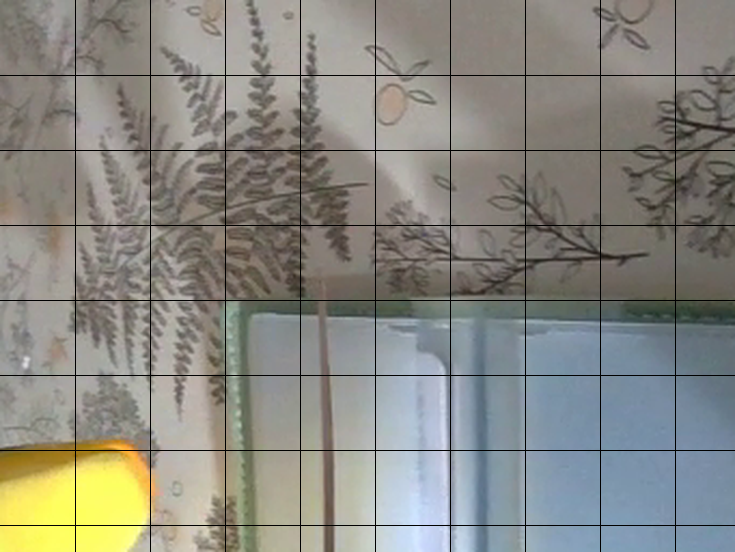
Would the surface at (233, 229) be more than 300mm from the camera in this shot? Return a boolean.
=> False
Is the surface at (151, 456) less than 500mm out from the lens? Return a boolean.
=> True
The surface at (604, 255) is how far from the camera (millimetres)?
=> 130mm.
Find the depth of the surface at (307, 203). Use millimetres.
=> 185mm.
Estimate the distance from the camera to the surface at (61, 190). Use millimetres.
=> 294mm.
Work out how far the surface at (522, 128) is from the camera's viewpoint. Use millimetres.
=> 141mm.
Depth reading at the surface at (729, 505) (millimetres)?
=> 112mm.
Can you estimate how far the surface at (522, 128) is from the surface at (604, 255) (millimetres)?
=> 26mm.
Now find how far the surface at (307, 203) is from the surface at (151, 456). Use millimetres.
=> 106mm.
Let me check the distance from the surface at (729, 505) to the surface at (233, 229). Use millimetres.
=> 133mm.
